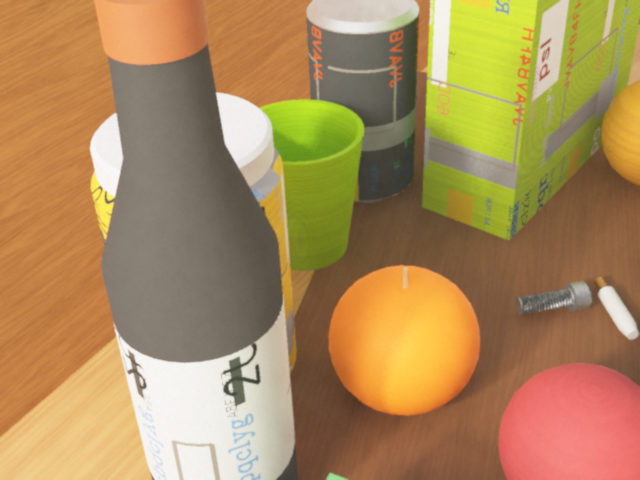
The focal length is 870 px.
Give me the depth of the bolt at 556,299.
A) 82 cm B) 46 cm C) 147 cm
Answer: B
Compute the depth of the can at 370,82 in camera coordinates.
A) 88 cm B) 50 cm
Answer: B
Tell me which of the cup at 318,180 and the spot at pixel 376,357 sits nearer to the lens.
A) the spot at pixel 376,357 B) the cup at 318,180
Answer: A
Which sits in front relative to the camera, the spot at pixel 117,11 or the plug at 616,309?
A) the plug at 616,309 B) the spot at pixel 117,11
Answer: B
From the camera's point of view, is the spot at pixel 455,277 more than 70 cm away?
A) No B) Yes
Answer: A
